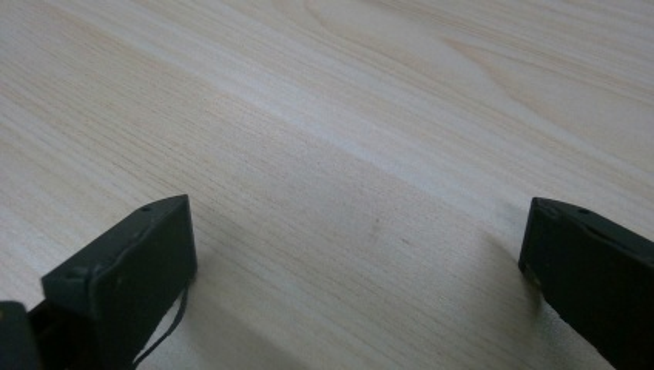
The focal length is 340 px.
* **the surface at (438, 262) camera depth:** 0.103 m.
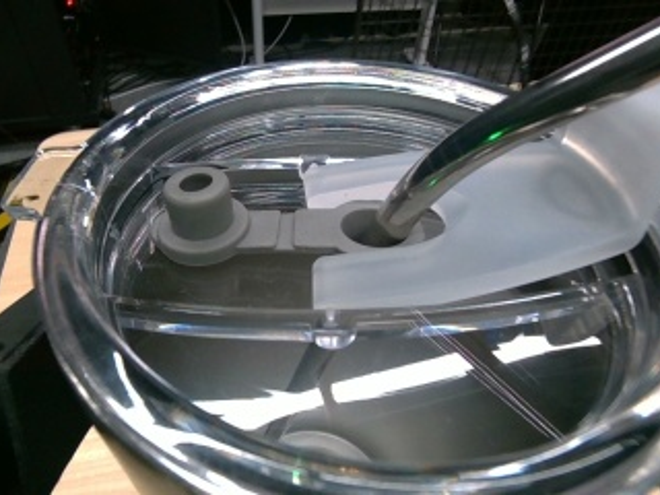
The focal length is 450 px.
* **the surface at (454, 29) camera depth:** 2.306 m.
